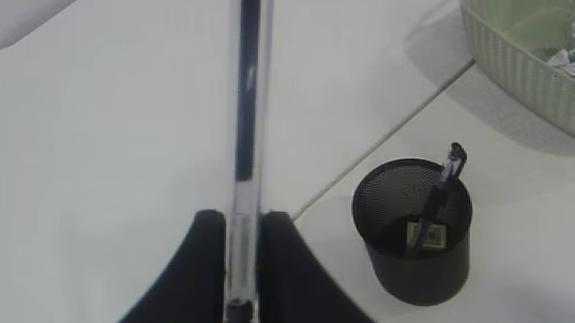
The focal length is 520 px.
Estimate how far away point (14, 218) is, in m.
0.643
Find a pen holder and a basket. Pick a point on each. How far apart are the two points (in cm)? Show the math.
Pen holder: pixel (390, 196), depth ≈ 44.5 cm
Basket: pixel (518, 12), depth ≈ 56.8 cm
Offset in the image plane ≈ 24.8 cm
Depth offset = 56.8 − 44.5 = 12.3 cm
Distance = √(offset in the image plane² + depth offset²) = √(24.8² + 12.3²) = 27.7 cm
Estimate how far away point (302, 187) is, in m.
0.542
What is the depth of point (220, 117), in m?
0.633
